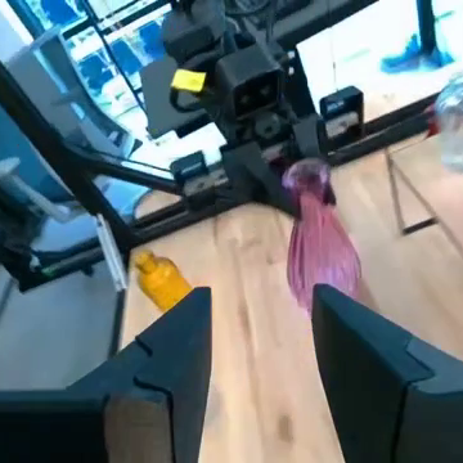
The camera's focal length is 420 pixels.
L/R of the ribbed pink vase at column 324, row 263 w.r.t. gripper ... Right
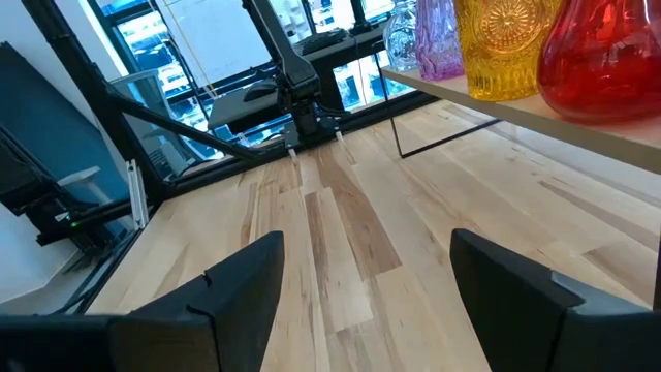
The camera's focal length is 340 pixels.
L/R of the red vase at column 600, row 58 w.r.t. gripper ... Right
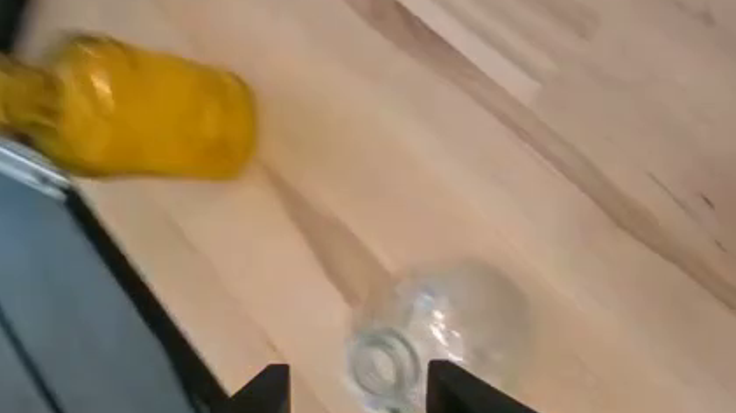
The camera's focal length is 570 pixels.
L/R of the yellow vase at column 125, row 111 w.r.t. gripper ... Left
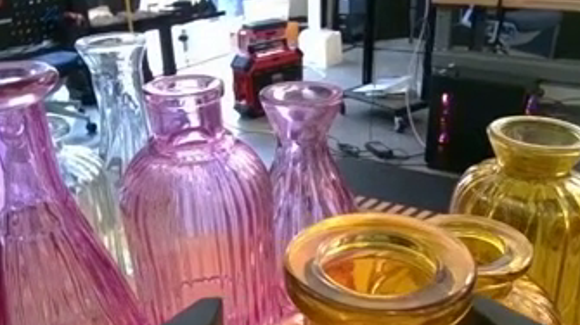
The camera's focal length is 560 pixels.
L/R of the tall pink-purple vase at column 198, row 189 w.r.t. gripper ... Left
